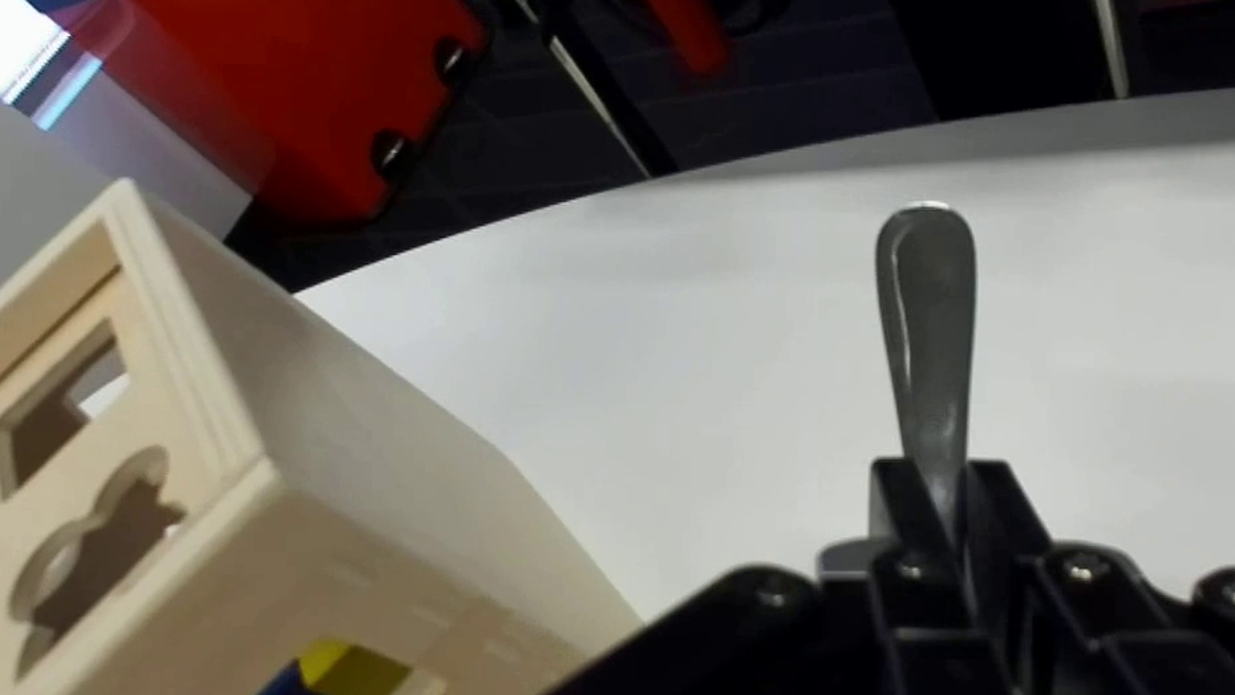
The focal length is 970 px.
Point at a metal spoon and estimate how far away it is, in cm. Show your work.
Position in the image: (928, 259)
Opposite edges: (891, 374), (970, 374)
Span in pixels = 970 - 891 = 79 px
Actual span ≈ 1.4 cm
Distance from the camera = focal length × actual span / span in pixels = 970 × 1.4 / 79 = 17.2 cm
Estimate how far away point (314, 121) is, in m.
1.79
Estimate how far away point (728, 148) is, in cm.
159.5
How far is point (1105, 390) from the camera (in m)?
0.24
